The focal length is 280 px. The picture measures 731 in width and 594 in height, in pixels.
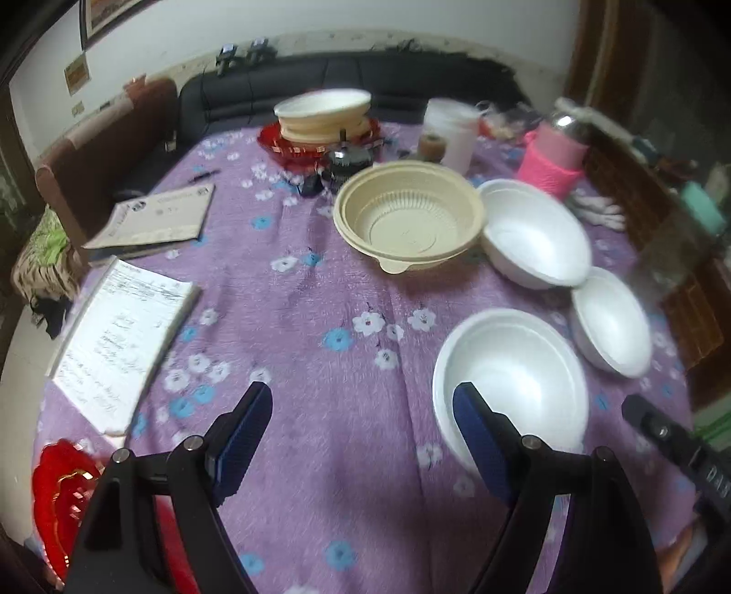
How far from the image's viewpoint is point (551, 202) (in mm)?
270

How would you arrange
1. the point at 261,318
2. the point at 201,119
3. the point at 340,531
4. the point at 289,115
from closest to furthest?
the point at 340,531
the point at 261,318
the point at 289,115
the point at 201,119

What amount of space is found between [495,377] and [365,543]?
0.167m

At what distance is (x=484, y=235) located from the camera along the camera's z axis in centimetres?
23.7

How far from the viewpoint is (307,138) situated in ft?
1.138

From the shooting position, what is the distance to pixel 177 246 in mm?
294

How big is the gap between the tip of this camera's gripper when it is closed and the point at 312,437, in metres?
0.092

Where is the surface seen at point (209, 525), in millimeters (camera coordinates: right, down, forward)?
(-34, 48, 42)

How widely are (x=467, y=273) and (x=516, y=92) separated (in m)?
1.409

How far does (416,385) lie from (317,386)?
0.077 m

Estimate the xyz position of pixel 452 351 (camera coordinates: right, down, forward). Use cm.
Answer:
(6.2, 2.9, 18.5)

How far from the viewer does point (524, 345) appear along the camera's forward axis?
206mm

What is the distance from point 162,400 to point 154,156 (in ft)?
4.701

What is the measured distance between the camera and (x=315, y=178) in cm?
33.9

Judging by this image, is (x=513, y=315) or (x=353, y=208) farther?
(x=353, y=208)

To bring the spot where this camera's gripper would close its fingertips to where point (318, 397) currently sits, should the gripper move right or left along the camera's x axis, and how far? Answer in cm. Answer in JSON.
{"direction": "left", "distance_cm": 3.4}

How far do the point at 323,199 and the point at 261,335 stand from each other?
197 millimetres

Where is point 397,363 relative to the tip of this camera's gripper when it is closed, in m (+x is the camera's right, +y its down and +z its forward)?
(0.028, 0.008, 0.092)

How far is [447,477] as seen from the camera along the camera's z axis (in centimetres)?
17.3

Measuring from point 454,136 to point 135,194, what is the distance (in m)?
1.213

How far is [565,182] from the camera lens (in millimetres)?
250

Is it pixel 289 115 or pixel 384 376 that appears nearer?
pixel 384 376

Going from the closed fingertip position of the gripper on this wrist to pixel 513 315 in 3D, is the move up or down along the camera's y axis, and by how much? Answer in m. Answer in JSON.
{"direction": "up", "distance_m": 0.030}

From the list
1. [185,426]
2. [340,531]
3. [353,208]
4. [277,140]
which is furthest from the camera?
[277,140]

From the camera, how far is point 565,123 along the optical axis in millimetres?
202

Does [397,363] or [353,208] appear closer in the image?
[397,363]

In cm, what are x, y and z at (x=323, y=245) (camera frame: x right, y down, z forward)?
(-4.1, -6.7, 29.1)
